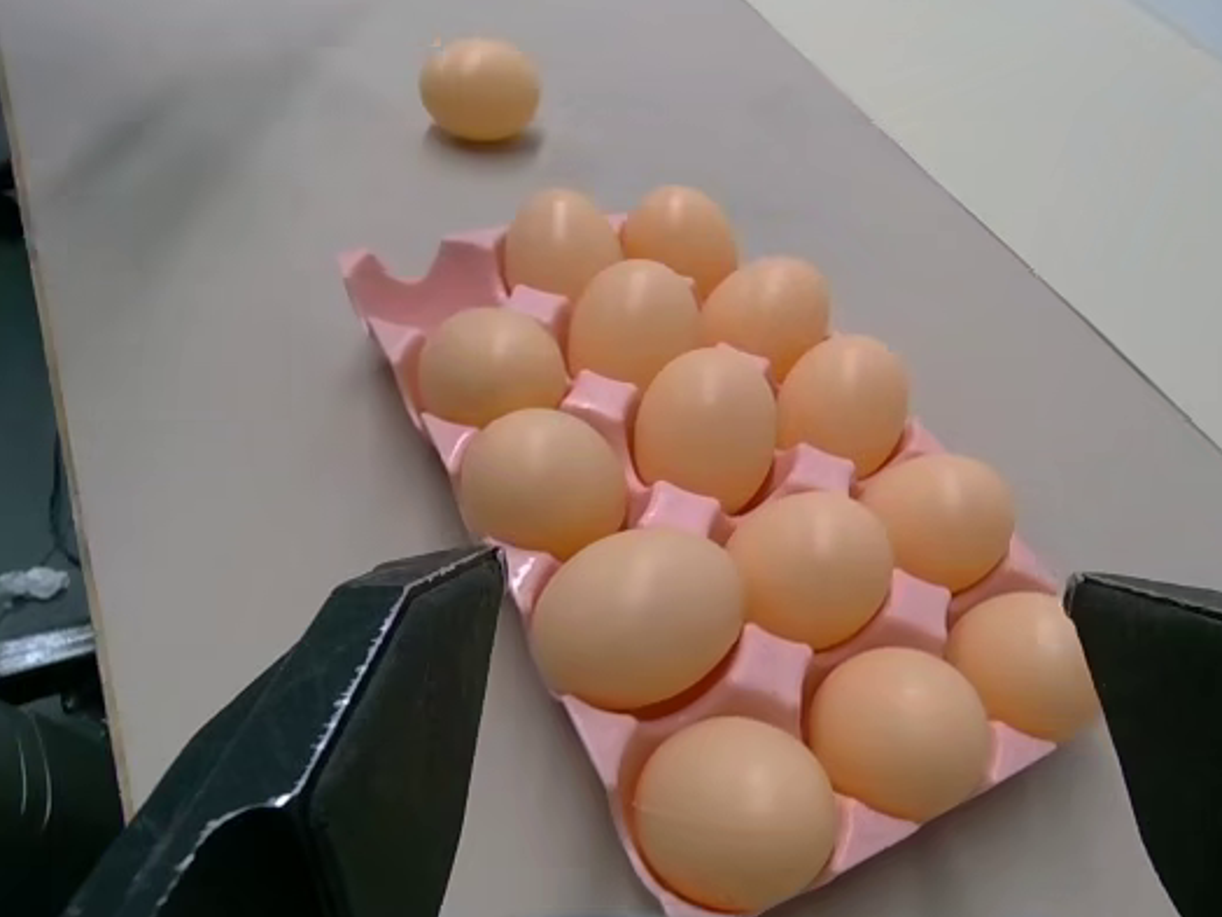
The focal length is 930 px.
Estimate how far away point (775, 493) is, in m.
0.252
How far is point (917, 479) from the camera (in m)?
0.251
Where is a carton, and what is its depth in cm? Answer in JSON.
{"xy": [388, 285], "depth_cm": 28.6}
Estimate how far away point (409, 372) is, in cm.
25.9
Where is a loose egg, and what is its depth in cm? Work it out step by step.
Position in the image: (481, 87)
Endpoints: (420, 92), (539, 92)
Apparent span = 539 − 420 = 119 px
True span ≈ 4.8 cm
Distance from the camera = focal length × true span ÷ apparent span = 930 × 4.8 ÷ 119 = 37.5 cm
